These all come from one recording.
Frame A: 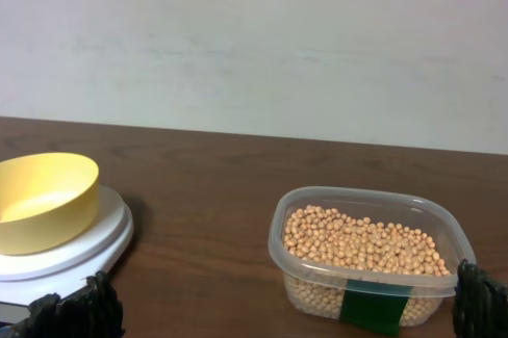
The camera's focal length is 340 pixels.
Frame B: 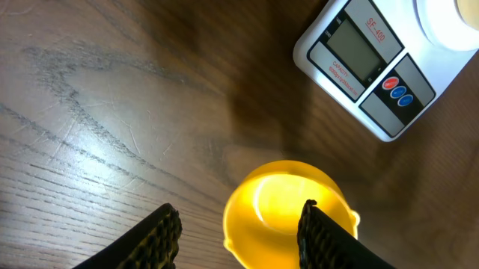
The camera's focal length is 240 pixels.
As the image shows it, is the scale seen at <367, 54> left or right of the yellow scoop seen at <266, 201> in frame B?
right

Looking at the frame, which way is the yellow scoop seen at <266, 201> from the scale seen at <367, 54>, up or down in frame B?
down

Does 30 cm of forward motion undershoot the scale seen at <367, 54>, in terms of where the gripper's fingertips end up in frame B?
No.

